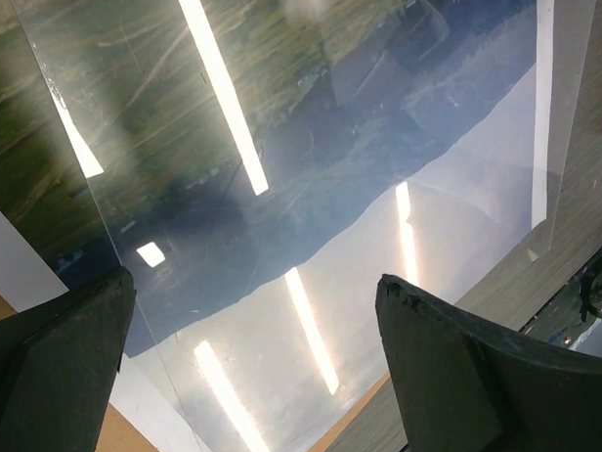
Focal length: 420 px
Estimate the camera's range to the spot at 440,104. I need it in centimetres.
Around 21.6 centimetres.
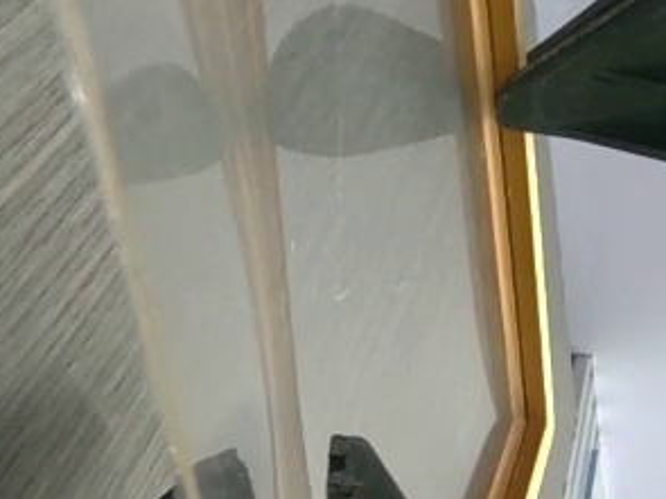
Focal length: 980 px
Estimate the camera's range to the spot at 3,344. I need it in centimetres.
Around 12.9 centimetres.
